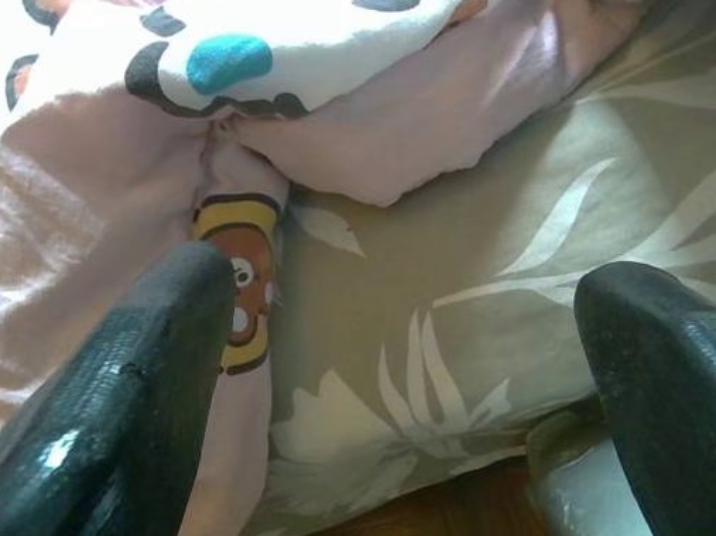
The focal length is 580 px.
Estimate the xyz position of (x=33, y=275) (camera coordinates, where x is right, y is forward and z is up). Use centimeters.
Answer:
(-11.4, 19.9, -0.3)

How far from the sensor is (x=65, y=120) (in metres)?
0.19

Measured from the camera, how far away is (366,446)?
0.856ft

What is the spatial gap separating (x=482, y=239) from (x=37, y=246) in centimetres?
17.1

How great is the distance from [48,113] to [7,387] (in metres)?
0.10

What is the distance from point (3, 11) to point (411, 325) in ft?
1.17

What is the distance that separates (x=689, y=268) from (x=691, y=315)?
0.18 m

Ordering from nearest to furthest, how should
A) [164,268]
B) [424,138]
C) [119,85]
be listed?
1. [164,268]
2. [119,85]
3. [424,138]

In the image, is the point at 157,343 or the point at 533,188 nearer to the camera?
the point at 157,343

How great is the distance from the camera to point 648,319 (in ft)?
0.26

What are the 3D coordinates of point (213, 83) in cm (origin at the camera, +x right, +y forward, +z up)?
(-4.9, 19.0, 6.3)

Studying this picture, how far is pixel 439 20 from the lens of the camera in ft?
0.68

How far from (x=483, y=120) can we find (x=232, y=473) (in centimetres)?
17.9

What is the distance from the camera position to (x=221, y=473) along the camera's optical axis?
0.23 meters

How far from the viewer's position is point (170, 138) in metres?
0.20

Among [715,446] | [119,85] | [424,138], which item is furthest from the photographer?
[424,138]

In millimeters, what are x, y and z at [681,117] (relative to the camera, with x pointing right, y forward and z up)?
(133, 228, 62)

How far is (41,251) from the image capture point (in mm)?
198

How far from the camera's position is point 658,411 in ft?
0.25

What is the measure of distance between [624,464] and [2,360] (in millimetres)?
203

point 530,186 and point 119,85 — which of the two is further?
point 530,186

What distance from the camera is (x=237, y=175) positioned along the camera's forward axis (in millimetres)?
230

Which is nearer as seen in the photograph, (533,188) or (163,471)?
(163,471)
